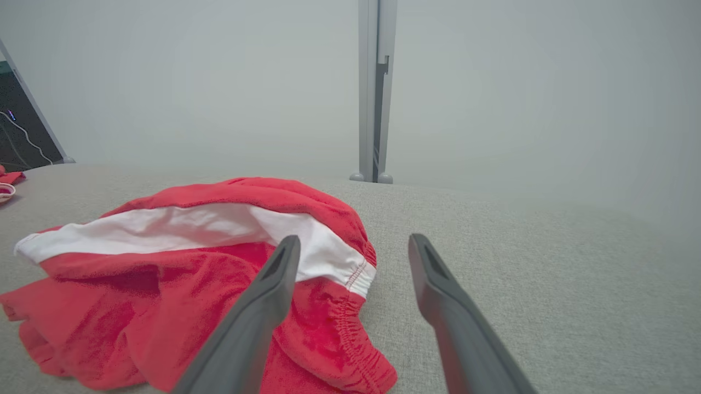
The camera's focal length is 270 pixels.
Prompt: what is distance of the garment @ (181, 273) to the camera
Response: 15.8 centimetres.

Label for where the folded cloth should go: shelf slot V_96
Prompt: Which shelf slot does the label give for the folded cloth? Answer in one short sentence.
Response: The folded cloth should go in shelf slot V_96.

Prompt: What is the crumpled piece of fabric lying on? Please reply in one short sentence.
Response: The crumpled fabric is lying on a grey, textured surface.

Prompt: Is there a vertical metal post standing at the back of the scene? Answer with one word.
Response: Yes

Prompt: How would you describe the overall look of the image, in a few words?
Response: Slightly hazy and washed out

